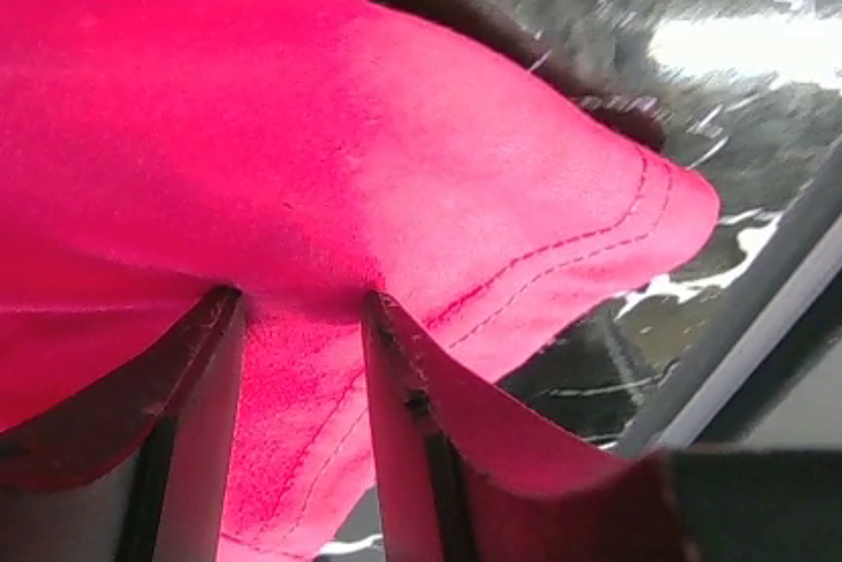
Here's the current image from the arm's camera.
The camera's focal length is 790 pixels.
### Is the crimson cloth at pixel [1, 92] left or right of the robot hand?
left

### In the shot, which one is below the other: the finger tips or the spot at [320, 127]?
the finger tips

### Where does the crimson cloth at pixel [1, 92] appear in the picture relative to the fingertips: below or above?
above

